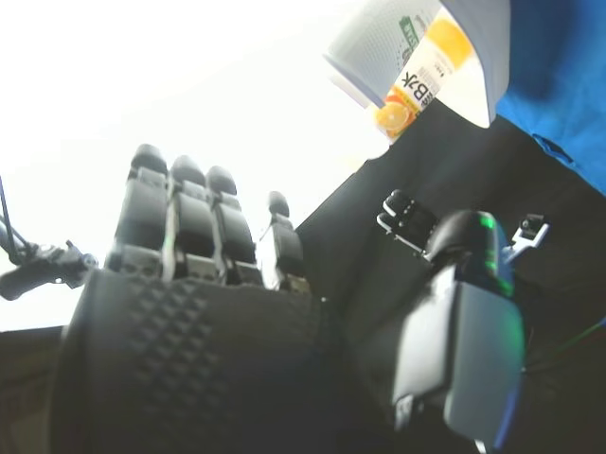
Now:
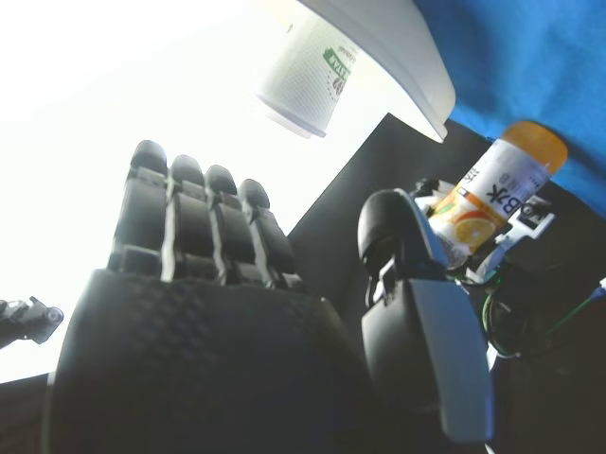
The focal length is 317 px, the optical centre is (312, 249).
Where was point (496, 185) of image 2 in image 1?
moved
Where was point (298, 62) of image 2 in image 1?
[372, 26]
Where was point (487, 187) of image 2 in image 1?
moved
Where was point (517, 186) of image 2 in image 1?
moved
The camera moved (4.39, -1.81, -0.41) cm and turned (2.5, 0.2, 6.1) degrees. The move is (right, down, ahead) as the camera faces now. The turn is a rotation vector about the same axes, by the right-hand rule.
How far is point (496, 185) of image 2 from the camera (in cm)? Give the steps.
Same point in image 1: it moved, so can't triangulate
Depth ≈ 32.7 cm
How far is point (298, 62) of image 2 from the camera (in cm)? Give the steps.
Same point in image 1: (372, 26)
Lens distortion: small
Without the rotation = (372, 26) rotated by (-2.5, -0.2, -6.1) degrees = (347, 41)
Shift in x = 347 − 298 = 49 px
Pixels from centre = 347 − 312 = 35 px
Depth = (focal length × move right − pixels from centre × move ahead) ÷ shift = (317 × 4.39 − 35 × (-0.41)) ÷ 49 = (1391.63 − (-14.35)) ÷ 49 = 1405.98 ÷ 49 = 28.7 cm
